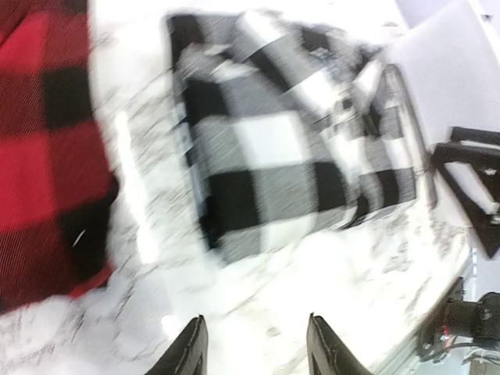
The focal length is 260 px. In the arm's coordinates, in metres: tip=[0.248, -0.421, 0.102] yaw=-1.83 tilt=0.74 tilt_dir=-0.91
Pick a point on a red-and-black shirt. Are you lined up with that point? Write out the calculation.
Red-and-black shirt: pixel (39, 156)
Going straight down, the gripper lands at: (194, 286)
Error right in the image ≈ -0.090 m
Error up in the image ≈ 0.069 m
Image right, in the arm's axes = (cos(yaw), sin(yaw)) = (cos(-1.83), sin(-1.83)) = (-0.256, -0.967)
Image up, in the arm's axes = (-sin(yaw), cos(yaw)) = (0.967, -0.256)
Move = error right × image right + error up × image up = -0.090 × (-0.256, -0.967) + 0.069 × (0.967, -0.256) = (0.090, 0.069) m
Goal = tip + move = (0.248, -0.421) + (0.090, 0.069) = (0.338, -0.352) m
Length of the move = √(0.090² + 0.069²) = 0.113 m
Lined up (within 0.02 m)? 0.113 ≥ 0.02, so no
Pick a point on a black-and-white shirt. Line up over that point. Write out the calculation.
Black-and-white shirt: pixel (289, 172)
Going straight down, the gripper lands at: (194, 286)
Error right in the image ≈ 0.050 m
Error up in the image ≈ 0.075 m
Image right, in the arm's axes = (cos(yaw), sin(yaw)) = (cos(-1.83), sin(-1.83)) = (-0.256, -0.967)
Image up, in the arm's axes = (-sin(yaw), cos(yaw)) = (0.967, -0.256)
Move = error right × image right + error up × image up = 0.050 × (-0.256, -0.967) + 0.075 × (0.967, -0.256) = (0.060, -0.068) m
Goal = tip + move = (0.248, -0.421) + (0.060, -0.068) = (0.308, -0.489) m
Length of the move = √(0.060² + (-0.068)²) = 0.091 m
Lined up before moving (within 0.02 m)? 0.091 ≥ 0.02, so no
